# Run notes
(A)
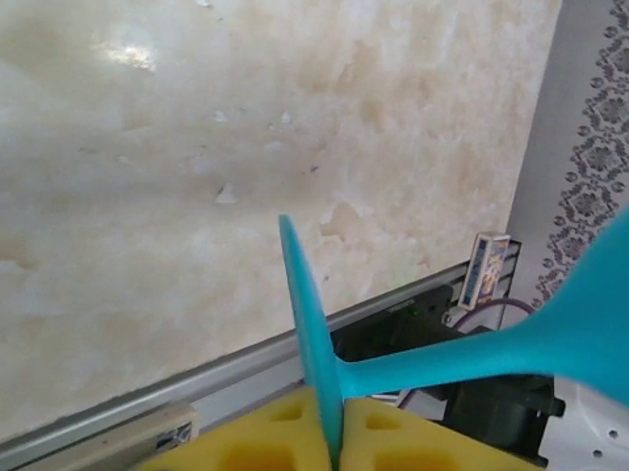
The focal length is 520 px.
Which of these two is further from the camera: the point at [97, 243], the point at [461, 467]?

point at [97, 243]

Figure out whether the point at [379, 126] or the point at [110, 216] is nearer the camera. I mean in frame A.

point at [110, 216]

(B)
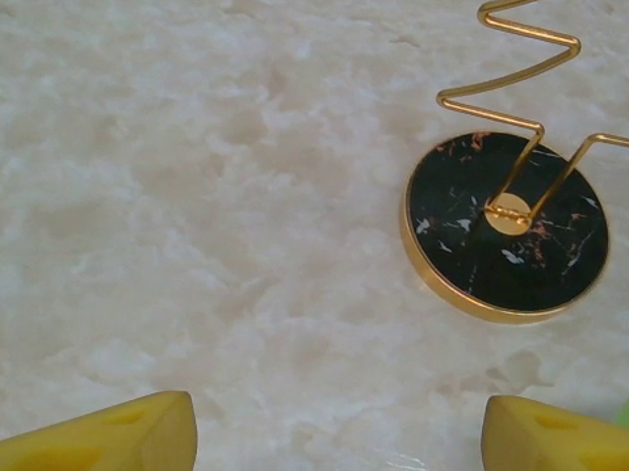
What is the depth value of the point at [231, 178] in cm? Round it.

40

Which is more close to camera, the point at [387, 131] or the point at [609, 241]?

point at [609, 241]

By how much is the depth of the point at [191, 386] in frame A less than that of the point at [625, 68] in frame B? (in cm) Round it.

17

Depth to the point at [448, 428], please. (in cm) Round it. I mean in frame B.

32

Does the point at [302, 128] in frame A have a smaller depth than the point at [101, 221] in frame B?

yes

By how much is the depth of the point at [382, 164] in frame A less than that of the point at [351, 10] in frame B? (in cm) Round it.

10

